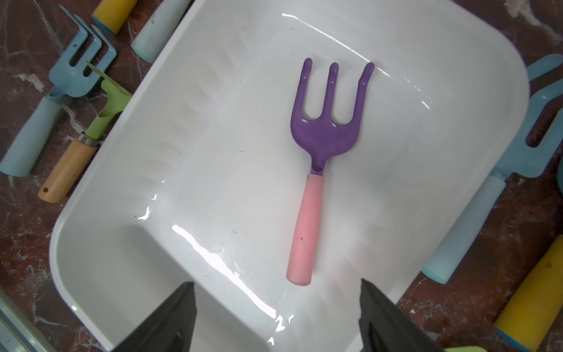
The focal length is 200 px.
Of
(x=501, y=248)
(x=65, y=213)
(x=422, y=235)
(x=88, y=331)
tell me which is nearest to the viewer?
(x=422, y=235)

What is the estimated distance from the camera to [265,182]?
0.718 feet

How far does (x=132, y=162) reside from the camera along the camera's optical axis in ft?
0.64

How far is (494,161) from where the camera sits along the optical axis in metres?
0.13

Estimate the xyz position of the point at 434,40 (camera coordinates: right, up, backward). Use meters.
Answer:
(0.124, 0.099, -0.153)

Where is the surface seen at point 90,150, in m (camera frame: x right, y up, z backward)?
(-0.226, 0.031, -0.241)

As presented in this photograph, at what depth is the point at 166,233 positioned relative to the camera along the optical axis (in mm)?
233

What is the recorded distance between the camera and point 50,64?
0.885 ft

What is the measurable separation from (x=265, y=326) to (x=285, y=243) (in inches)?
3.40

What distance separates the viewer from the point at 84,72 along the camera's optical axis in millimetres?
258

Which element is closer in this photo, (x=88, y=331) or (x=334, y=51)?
(x=334, y=51)

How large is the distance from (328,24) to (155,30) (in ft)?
0.63

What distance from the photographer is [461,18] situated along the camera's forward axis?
13.6 cm

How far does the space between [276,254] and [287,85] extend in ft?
0.57

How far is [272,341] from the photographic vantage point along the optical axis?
0.686 ft

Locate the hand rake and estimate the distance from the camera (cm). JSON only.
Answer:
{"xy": [308, 219], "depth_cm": 19.1}

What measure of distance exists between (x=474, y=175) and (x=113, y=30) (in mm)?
391

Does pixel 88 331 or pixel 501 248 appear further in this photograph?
pixel 88 331
